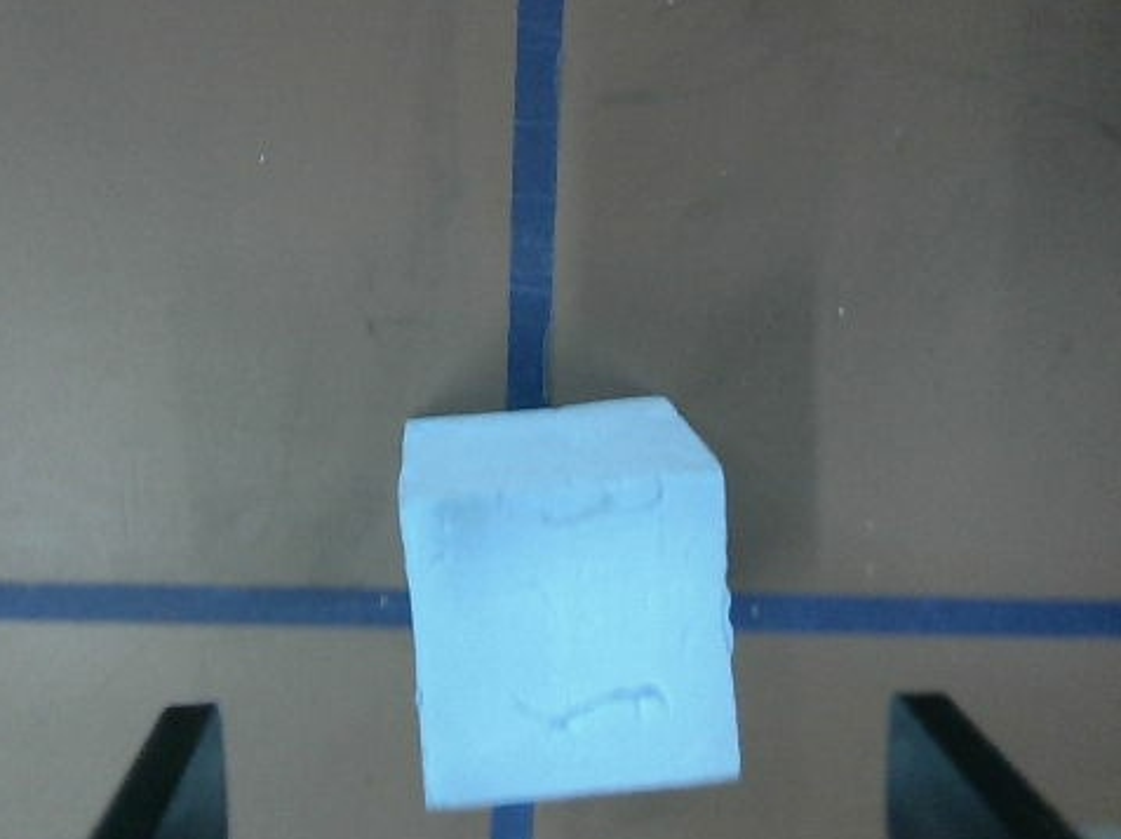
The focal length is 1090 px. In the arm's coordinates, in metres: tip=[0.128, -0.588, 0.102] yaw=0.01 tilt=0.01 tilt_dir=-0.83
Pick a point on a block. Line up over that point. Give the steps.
Block: pixel (567, 602)
Spot straight below the gripper: (532, 624)
Gap right in the picture ≈ 0.007 m
Gap up in the picture ≈ 0.004 m
Picture right, in the arm's axes = (cos(yaw), sin(yaw)) = (cos(0.01), sin(0.01)) = (1.000, 0.010)
Picture up, in the arm's axes = (-sin(yaw), cos(yaw)) = (-0.010, 1.000)
Move = gap right · picture right + gap up · picture up = 0.007 · (1.000, 0.010) + 0.004 · (-0.010, 1.000) = (0.007, 0.004) m
Goal = tip + move = (0.128, -0.588) + (0.007, 0.004) = (0.135, -0.584) m
Length of the move = √(0.007² + 0.004²) = 0.008 m
Lined up to begin with (within 0.02 m)? 0.008 < 0.02, so yes
